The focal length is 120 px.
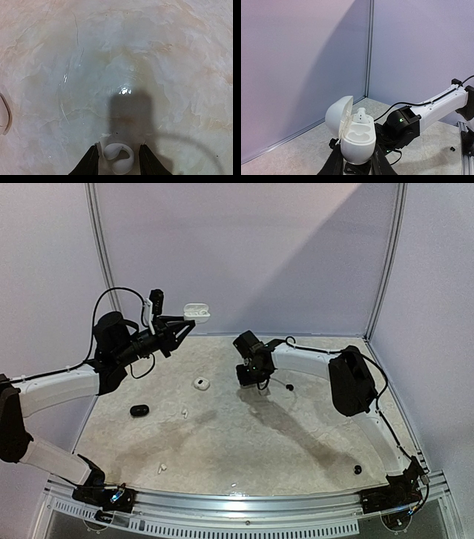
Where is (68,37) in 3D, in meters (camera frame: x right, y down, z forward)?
(-0.050, -0.051, 0.116)

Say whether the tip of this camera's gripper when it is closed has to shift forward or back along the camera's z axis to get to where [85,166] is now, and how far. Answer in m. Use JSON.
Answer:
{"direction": "back", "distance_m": 0.030}

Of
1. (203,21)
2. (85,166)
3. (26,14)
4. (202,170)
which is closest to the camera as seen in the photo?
(85,166)

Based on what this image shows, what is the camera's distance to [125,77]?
105 mm

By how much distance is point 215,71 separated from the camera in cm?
9.8

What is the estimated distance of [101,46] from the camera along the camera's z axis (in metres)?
0.111

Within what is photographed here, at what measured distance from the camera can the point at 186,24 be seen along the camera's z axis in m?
0.107

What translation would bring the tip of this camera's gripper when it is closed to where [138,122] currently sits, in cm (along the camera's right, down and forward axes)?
(1.6, -2.3, 0.6)

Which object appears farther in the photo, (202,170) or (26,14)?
(26,14)

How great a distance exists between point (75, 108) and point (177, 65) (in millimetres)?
100

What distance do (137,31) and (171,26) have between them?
1.46 inches

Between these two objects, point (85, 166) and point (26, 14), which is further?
point (26, 14)

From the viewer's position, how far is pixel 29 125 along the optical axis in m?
0.107

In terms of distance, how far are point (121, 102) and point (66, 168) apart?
3.43 inches

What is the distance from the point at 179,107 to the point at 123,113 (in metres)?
0.049

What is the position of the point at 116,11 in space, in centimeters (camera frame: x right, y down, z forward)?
(0.0, -8.1, 11.5)

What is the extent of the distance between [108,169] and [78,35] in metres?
0.132

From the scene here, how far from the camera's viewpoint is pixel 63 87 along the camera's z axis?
10.9cm

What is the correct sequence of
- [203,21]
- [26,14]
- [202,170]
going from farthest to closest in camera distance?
[26,14] > [203,21] > [202,170]

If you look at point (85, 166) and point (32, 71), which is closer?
point (85, 166)

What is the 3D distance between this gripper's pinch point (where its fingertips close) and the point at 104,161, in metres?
0.019

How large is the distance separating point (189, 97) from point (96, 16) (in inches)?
4.84

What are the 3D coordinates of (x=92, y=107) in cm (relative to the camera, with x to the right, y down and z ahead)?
(-2.1, 1.7, 10.4)

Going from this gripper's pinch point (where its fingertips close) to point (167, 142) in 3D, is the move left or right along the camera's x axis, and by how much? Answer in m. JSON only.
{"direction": "right", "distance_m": 0.043}

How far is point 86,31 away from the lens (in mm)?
115

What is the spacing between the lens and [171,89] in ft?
0.330

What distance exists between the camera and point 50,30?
12.0 centimetres
